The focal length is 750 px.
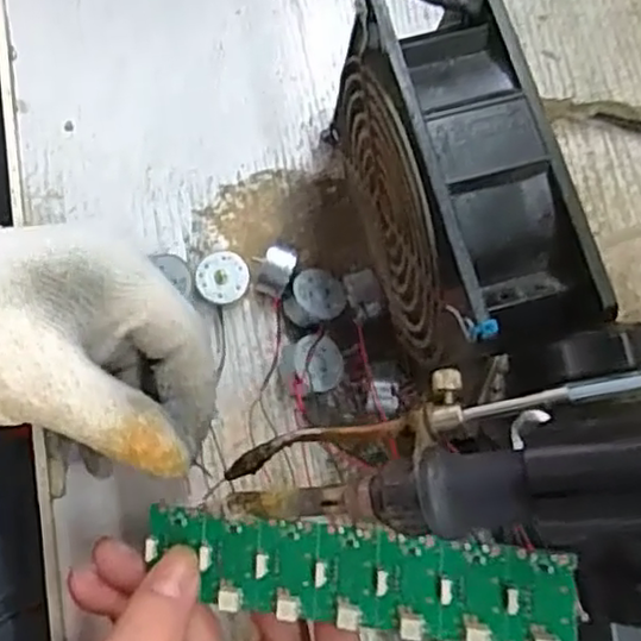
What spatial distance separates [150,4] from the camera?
34.8 cm

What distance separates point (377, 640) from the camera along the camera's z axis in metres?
0.320

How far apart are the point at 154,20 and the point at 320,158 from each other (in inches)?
4.30

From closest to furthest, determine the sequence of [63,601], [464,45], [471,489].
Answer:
[471,489] → [464,45] → [63,601]

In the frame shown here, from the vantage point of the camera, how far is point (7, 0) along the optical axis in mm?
340

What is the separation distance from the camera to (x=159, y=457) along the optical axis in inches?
9.93

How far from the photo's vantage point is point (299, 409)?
1.075ft

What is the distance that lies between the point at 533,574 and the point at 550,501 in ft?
0.241

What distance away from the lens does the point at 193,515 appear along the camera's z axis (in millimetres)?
268

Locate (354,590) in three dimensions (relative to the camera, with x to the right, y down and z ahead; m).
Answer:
(0.010, 0.087, 0.260)

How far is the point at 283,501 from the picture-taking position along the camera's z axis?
230mm

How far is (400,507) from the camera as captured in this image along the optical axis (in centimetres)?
20.5

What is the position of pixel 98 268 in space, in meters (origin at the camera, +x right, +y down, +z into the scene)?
(-0.075, -0.018, 0.245)

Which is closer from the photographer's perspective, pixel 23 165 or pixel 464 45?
pixel 464 45

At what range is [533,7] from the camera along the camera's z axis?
1.184 ft

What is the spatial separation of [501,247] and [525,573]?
10.2 centimetres

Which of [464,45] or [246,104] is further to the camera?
[246,104]

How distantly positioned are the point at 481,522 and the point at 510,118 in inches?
4.50

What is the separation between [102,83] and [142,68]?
0.021 metres

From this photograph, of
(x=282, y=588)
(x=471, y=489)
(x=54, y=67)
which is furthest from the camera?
(x=54, y=67)

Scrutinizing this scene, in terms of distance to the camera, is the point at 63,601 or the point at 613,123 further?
the point at 613,123

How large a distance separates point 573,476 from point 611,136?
21.9 centimetres

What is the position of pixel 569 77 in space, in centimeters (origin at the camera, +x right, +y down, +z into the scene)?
(11.7, -11.6, 36.0)
